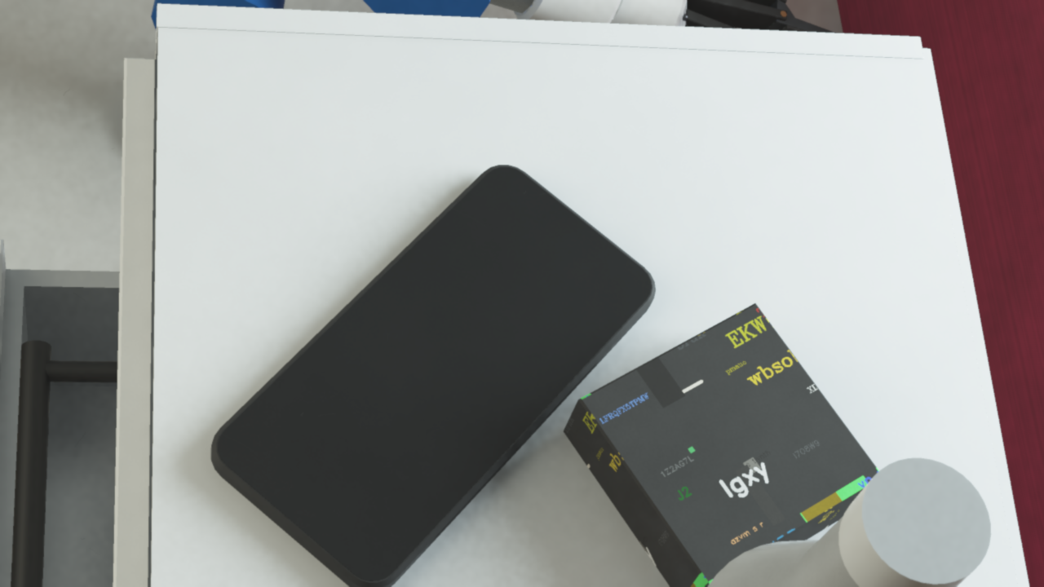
Answer this for the image: point [826, 580] closer to the camera than point [19, 563]? Yes or no?
yes
I want to know how far the box at [719, 449] is from the camera. In inches, please.
27.5 inches
Compute the depth of the phone at [432, 377] in camera coordinates. In inches, please.
28.1 inches
how far away is point [564, 325] from the camera in this shot
In inches, please.
28.8 inches
